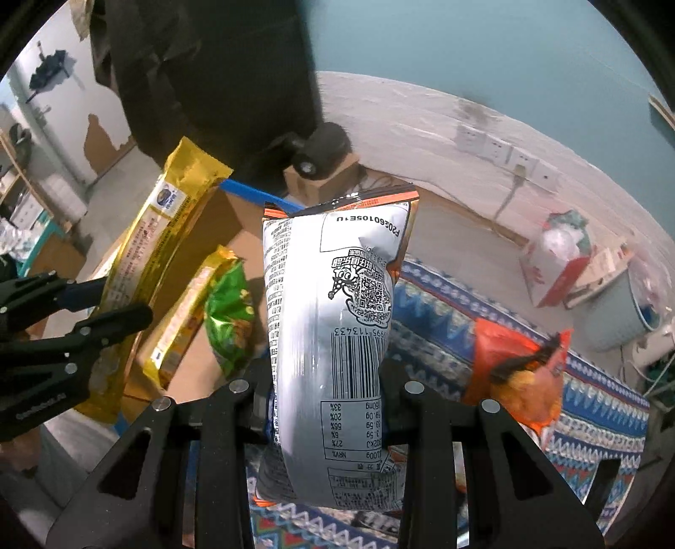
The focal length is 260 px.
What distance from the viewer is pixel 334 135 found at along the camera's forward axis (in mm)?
831

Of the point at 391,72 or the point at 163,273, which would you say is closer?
the point at 163,273

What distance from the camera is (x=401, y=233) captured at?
0.09 meters

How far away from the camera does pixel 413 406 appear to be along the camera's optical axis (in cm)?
6.8

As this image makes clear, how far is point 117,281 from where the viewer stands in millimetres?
121

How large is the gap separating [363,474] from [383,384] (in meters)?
0.03

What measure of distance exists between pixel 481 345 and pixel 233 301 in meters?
0.29

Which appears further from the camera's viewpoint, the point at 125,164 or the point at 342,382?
the point at 125,164

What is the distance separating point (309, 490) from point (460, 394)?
0.26m

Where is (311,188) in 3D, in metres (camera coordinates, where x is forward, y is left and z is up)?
(0.850, 0.053, 0.286)

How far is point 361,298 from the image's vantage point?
0.08 meters

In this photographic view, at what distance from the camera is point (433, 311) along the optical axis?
0.29 metres

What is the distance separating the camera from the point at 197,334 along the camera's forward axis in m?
0.33

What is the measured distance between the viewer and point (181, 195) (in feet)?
0.45

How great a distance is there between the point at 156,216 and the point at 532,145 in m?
0.82

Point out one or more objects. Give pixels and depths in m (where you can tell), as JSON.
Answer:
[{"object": "orange chip bag", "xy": [519, 371], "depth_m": 0.173}, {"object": "blue patterned cloth", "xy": [443, 308], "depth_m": 0.290}, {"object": "bin", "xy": [624, 308]}, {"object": "gold pack", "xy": [147, 262], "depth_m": 0.133}]

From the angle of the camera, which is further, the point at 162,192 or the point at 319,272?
the point at 162,192

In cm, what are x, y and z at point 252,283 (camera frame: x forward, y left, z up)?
(36.0, 10.5, -1.4)
